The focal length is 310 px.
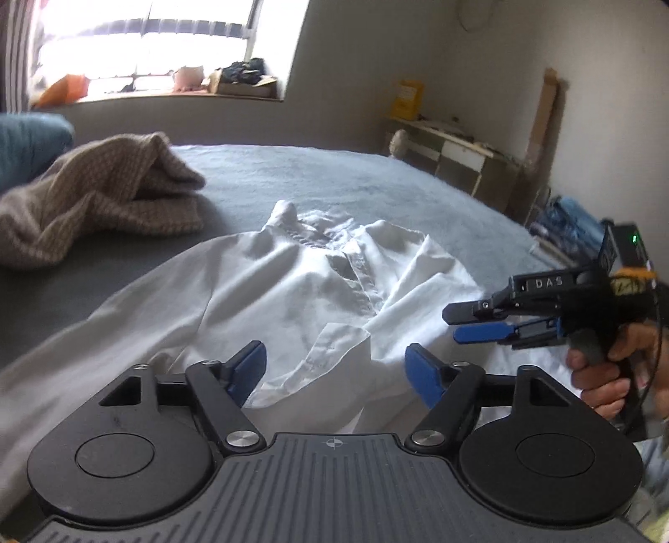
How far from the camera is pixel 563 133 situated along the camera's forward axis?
1.349m

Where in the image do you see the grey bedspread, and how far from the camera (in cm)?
(335,176), 79.3 cm

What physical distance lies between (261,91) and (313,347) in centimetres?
168.8

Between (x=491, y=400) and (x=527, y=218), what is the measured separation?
6.089 feet

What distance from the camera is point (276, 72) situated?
152.6cm

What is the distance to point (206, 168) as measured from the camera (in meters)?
0.657

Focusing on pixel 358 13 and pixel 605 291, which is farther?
pixel 358 13

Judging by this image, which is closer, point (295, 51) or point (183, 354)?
point (183, 354)

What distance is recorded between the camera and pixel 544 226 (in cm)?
65.0

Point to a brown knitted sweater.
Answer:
[96,201]

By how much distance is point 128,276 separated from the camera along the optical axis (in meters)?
0.298

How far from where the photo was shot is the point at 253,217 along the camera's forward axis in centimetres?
48.6

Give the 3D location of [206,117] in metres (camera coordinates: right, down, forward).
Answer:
(-0.647, -0.788, 1.320)

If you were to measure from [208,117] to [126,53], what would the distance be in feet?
3.284

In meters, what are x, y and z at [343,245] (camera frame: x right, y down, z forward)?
(0.009, -0.044, 0.448)

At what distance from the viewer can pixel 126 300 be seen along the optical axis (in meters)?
0.261

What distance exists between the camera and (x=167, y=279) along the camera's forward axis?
0.299 metres

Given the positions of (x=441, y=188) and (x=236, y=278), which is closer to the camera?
(x=236, y=278)

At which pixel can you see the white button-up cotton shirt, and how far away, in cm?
[293,288], 33.9 cm

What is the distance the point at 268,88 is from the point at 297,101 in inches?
8.00
